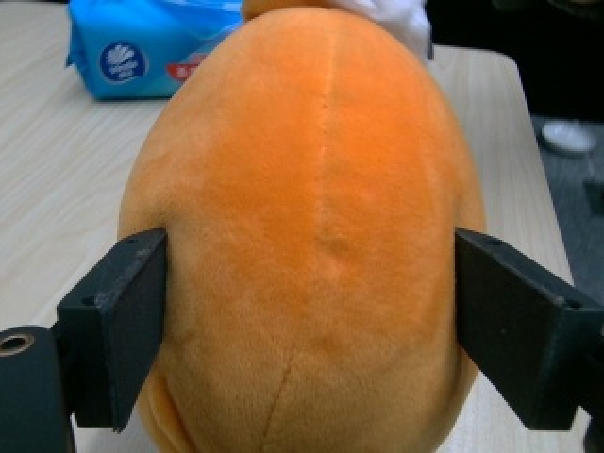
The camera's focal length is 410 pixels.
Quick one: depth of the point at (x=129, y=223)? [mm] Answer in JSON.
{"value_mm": 92}
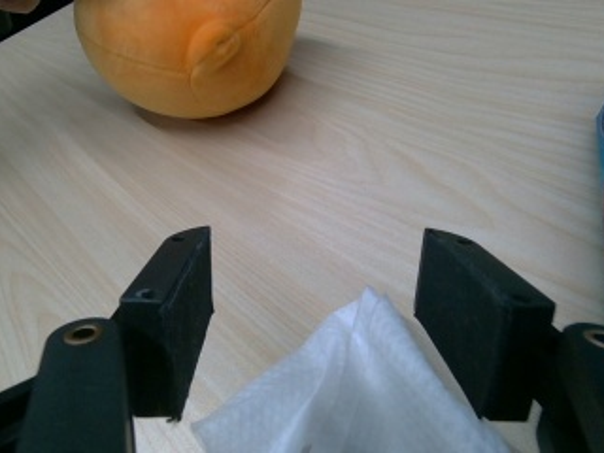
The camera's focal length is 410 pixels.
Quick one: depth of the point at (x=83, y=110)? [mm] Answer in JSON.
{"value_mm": 325}
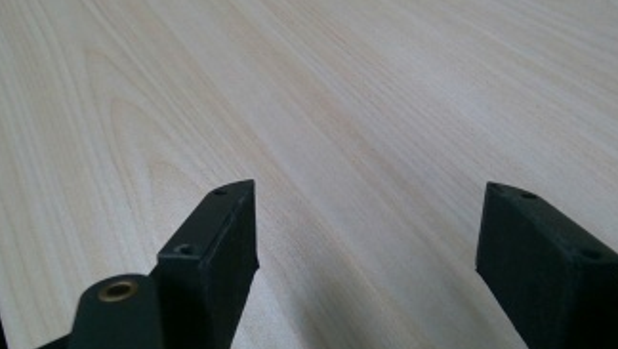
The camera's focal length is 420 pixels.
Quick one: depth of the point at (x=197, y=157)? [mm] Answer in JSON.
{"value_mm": 155}
